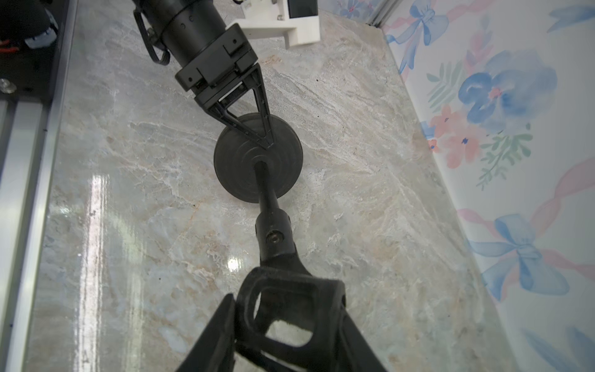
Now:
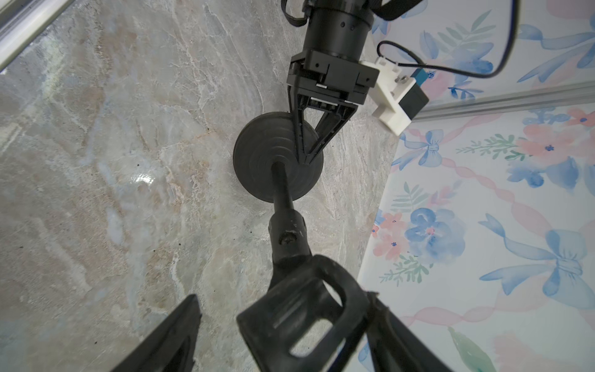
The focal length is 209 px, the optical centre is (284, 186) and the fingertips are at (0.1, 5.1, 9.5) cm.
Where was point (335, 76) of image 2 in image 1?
[211, 69]
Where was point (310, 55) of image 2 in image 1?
[180, 77]
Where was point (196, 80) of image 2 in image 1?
[159, 180]
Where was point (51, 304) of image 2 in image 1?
out of view
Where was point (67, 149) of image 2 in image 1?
[104, 309]
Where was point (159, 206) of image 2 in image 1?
[197, 297]
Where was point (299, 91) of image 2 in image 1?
[206, 106]
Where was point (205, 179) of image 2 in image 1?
[220, 245]
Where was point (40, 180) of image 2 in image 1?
[101, 346]
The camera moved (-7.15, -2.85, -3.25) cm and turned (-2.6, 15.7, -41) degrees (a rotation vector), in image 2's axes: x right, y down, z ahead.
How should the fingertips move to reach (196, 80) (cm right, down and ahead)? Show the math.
In image 1: (159, 180)
Lens distortion: small
Corrected for the turn = (159, 180) rotated by (2.6, -15.7, 41) degrees = (117, 46)
Shift in x = 117 − 196 = -79 px
Pixels from centre = 117 − 284 = -167 px
Depth = (focal length × move right − pixels from centre × move ahead) / shift = (209 × (-7.15) − (-167) × (-3.25)) / (-79) = (-1494.35 − 542.75) / (-79) = -2037.1 / (-79) = 25.8 cm
Right of the camera ≈ -10.9 cm
Down from the camera ≈ -12.2 cm
From the fingertips = (right, down, depth) − fingertips = (-10.9, -12.2, 25.8) − (0.1, 5.1, 9.5) = (-11.0, -17.3, 16.3) cm
Between the fingers? no
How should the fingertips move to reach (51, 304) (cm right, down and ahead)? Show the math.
In image 1: out of view, so can't triangulate
Depth by eye ≈ 19.2 cm
Right of the camera ≈ -21.5 cm
Down from the camera ≈ 10.2 cm
From the fingertips = (right, down, depth) − fingertips = (-21.5, 10.2, 19.2) − (0.1, 5.1, 9.5) = (-21.6, 5.1, 9.7) cm
Between the fingers? no
